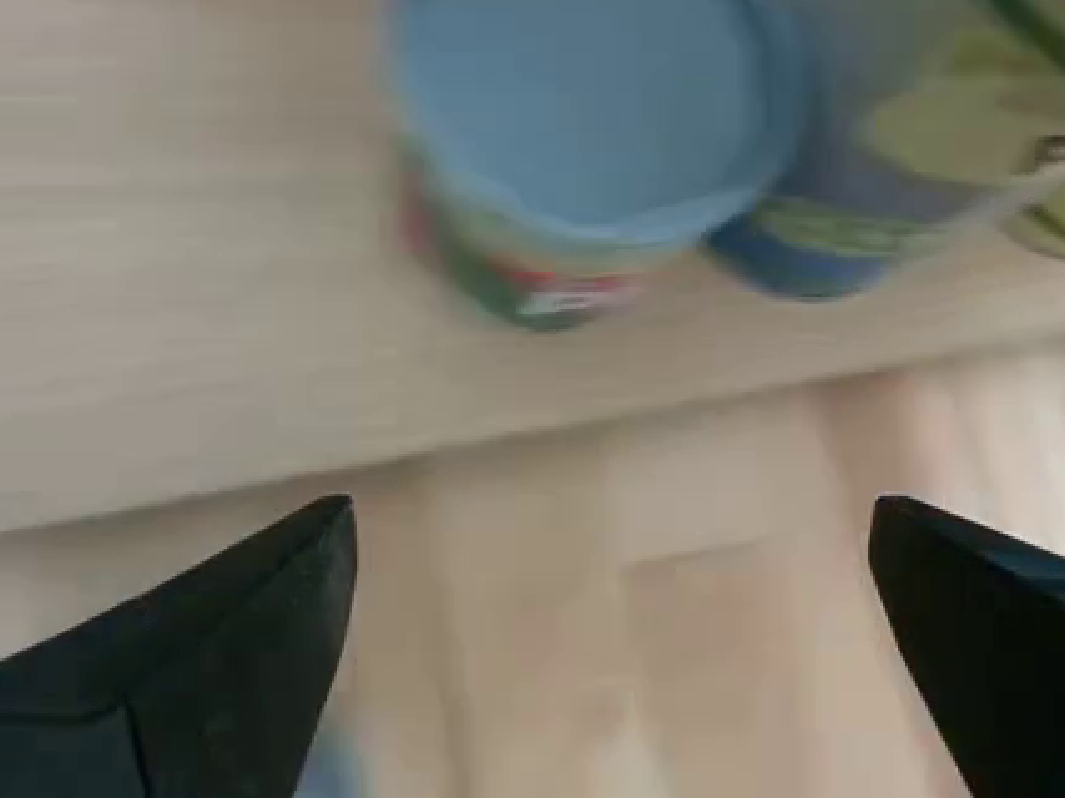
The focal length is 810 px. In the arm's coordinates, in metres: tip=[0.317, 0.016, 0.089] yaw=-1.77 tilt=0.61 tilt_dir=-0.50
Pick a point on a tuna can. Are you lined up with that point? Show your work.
Tuna can: pixel (1023, 53)
Spot straight below the gripper: (516, 541)
Gap right in the picture ≈ 0.041 m
Gap up in the picture ≈ 0.055 m
Picture right, in the arm's axes = (cos(yaw), sin(yaw)) = (cos(-1.77), sin(-1.77)) = (-0.198, -0.980)
Picture up, in the arm's axes = (-sin(yaw), cos(yaw)) = (0.980, -0.198)
Move = gap right × picture right + gap up × picture up = 0.041 × (-0.198, -0.980) + 0.055 × (0.980, -0.198) = (0.046, -0.051) m
Target = tip + move = (0.317, 0.016) + (0.046, -0.051) = (0.363, -0.035) m
Length of the move = √(0.046² + (-0.051)²) = 0.069 m
Lined up (within 0.02 m)? 0.069 ≥ 0.02, so no
